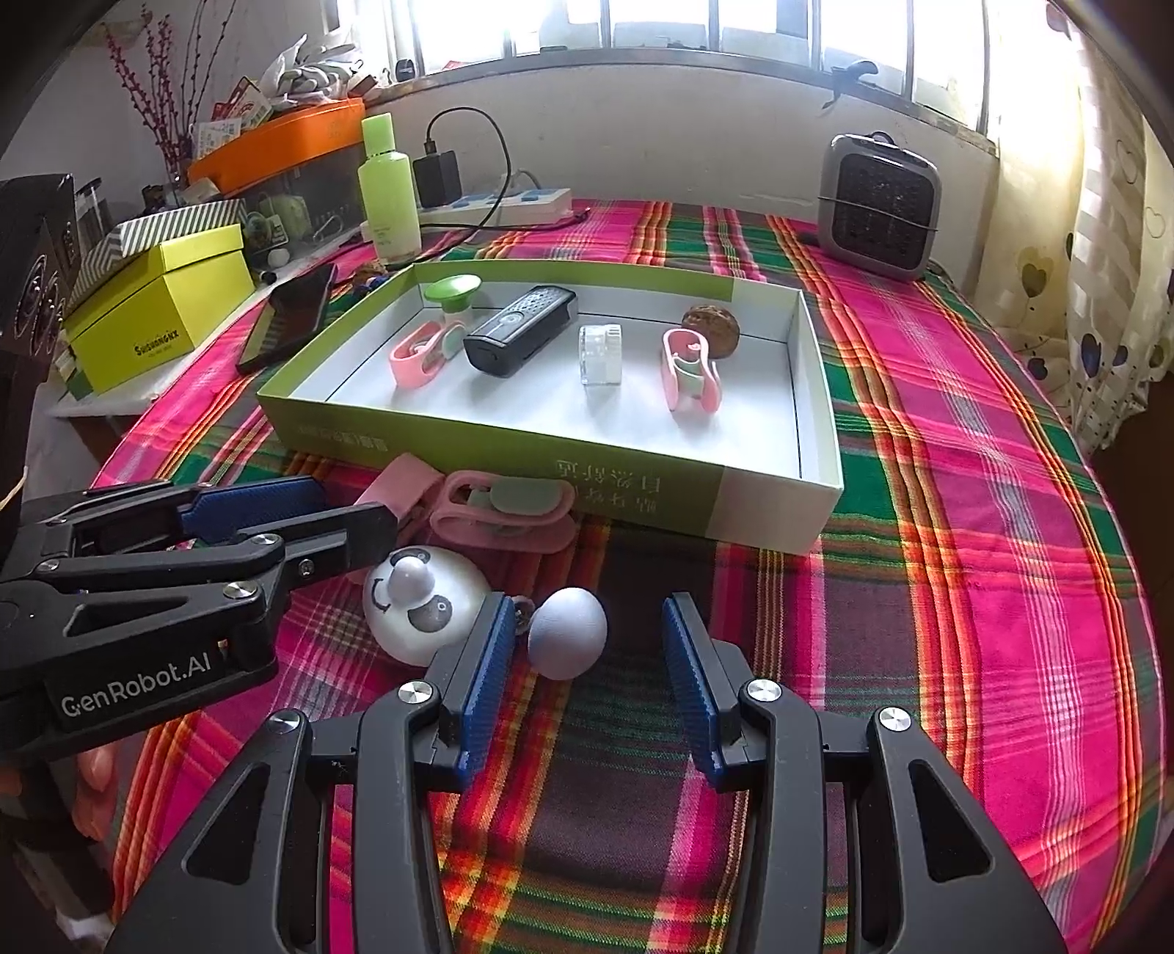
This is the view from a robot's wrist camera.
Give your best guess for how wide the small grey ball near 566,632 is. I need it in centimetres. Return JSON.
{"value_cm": 2.1}
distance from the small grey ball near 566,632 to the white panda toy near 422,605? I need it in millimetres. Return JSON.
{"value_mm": 42}
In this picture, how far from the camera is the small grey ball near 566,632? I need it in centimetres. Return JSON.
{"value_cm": 11.0}
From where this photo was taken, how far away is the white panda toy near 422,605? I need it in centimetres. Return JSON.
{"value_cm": 11.9}
